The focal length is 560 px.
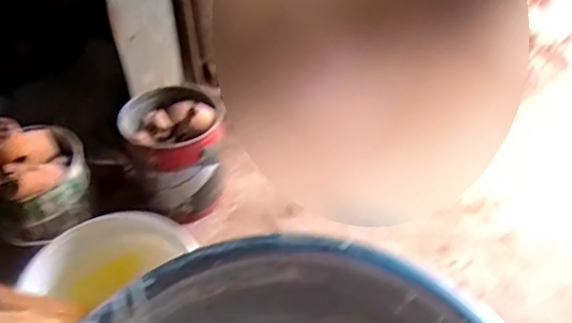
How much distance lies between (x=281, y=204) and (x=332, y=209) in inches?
6.65

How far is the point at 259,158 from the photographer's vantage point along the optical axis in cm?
197.5

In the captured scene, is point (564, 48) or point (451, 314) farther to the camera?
point (564, 48)

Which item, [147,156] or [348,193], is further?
[348,193]

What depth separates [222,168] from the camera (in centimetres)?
192.4

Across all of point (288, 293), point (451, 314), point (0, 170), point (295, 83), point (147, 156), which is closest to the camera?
point (451, 314)

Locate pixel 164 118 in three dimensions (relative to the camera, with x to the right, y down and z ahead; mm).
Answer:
(-361, -127, 1673)

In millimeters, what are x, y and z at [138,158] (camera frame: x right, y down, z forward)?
(-427, -9, 1628)

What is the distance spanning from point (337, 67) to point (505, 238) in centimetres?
89.9

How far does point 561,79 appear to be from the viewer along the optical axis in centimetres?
226.9

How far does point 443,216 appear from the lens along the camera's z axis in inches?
67.02

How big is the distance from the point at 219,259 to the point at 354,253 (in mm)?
167

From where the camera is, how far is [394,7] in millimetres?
2188

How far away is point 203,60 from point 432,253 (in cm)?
101.2

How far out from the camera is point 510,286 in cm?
158.8

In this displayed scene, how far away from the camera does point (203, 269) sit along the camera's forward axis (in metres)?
0.686

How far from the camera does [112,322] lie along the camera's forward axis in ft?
2.111

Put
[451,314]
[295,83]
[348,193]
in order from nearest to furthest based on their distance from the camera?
1. [451,314]
2. [348,193]
3. [295,83]

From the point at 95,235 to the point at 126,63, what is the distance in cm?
82.6

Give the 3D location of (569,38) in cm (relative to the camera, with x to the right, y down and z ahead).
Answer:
(122.9, -53.0, 243.7)

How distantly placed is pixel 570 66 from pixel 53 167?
2.007 metres

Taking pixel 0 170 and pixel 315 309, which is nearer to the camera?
pixel 315 309

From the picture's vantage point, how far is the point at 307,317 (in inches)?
29.84
